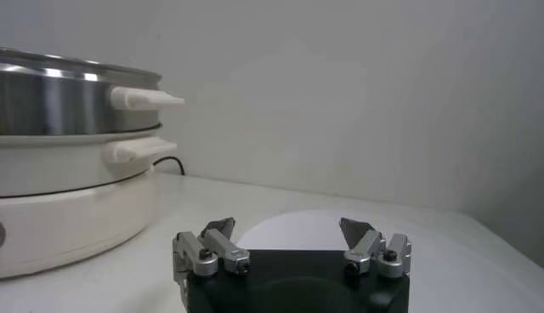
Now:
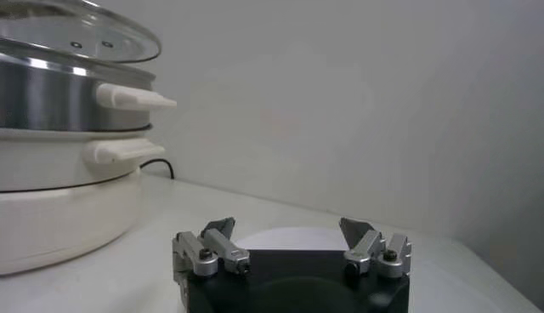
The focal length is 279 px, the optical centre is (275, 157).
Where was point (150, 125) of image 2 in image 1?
[160, 124]
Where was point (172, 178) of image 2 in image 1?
[183, 174]
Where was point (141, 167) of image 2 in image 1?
[154, 165]
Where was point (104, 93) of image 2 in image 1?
[118, 96]
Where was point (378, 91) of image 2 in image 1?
[378, 73]
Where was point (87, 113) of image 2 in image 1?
[102, 116]
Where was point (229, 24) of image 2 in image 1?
[225, 17]
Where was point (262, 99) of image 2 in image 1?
[263, 90]
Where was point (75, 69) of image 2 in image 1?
[87, 75]
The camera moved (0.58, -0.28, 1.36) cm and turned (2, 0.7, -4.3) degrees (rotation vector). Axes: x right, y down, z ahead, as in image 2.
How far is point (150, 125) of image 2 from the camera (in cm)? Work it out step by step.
In image 1: (160, 124)
Lens distortion: small
Corrected for the turn = (160, 124) rotated by (-2, -0.7, 4.3) degrees = (159, 125)
Disparity in x = 159 − 150 = 9 px, too small to triangulate
Depth ≈ 38.6 cm
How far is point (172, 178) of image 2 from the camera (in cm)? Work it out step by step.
In image 1: (183, 174)
Lens distortion: small
Corrected for the turn = (183, 174) rotated by (-2, -0.7, 4.3) degrees = (178, 177)
Disparity in x = 178 − 172 = 6 px, too small to triangulate
Depth ≈ 66.7 cm
